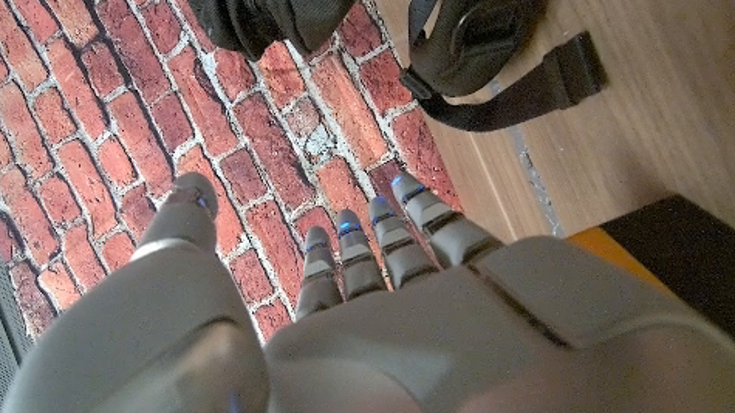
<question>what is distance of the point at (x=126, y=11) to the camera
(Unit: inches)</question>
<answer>Looks like 21.6in.</answer>
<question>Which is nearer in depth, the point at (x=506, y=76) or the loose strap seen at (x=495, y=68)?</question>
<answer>Closer: the loose strap seen at (x=495, y=68)</answer>
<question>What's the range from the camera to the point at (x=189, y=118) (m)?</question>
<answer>Maybe 0.563m.</answer>
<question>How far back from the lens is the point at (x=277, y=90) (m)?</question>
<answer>0.553m or so.</answer>
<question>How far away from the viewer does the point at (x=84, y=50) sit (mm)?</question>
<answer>Approximately 555mm.</answer>
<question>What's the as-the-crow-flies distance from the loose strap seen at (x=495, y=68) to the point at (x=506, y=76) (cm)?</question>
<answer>approx 4.8cm</answer>
